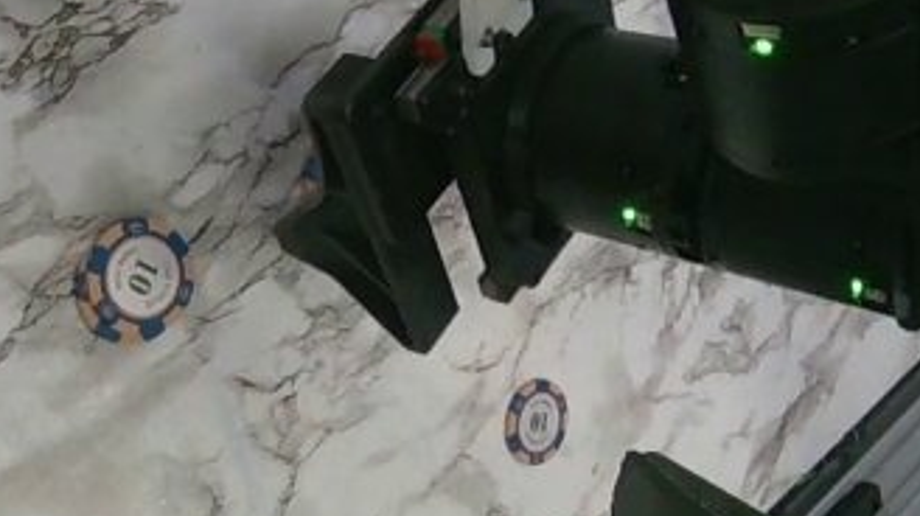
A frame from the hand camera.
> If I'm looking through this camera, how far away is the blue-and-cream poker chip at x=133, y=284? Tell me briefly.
Maybe 14.6 inches.
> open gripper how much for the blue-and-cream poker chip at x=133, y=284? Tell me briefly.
Approximately 1.7 inches.
